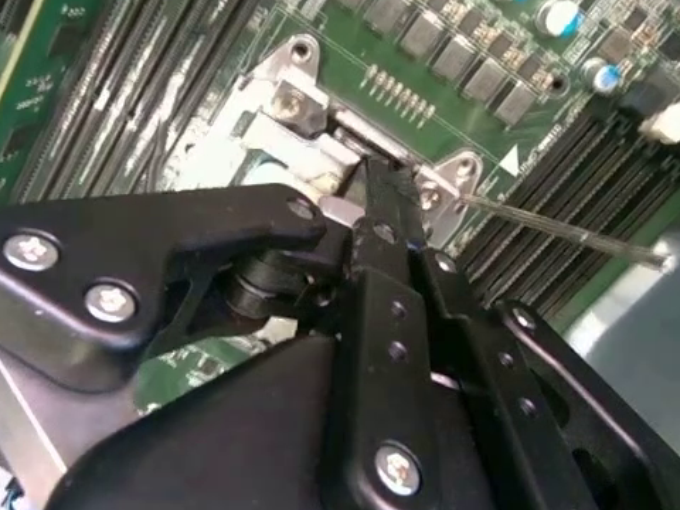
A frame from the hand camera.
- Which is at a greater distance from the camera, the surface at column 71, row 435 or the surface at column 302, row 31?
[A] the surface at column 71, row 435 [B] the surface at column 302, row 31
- B
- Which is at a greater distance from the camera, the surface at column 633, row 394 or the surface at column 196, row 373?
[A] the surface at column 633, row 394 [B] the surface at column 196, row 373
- B
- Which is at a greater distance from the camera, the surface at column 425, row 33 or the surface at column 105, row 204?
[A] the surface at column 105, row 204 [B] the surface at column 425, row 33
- B
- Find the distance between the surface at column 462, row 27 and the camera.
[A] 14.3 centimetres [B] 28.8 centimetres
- A
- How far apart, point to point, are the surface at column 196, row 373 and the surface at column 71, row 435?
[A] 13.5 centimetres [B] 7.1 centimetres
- A
